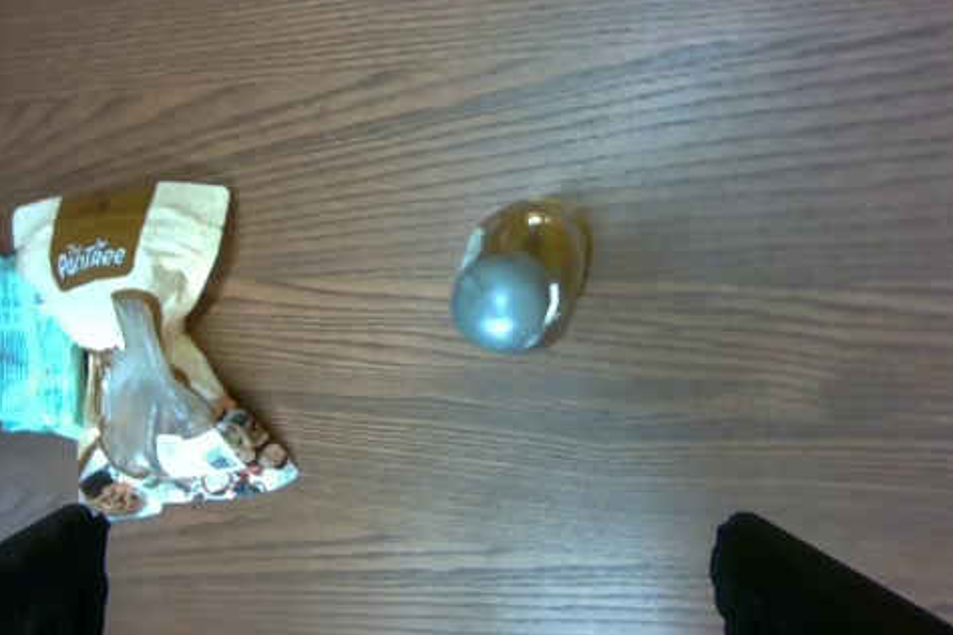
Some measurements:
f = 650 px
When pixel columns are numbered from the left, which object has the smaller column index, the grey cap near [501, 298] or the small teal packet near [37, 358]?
The small teal packet.
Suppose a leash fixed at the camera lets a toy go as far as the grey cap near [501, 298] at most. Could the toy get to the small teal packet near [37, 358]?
No.
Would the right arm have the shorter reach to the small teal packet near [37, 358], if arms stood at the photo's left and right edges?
No.
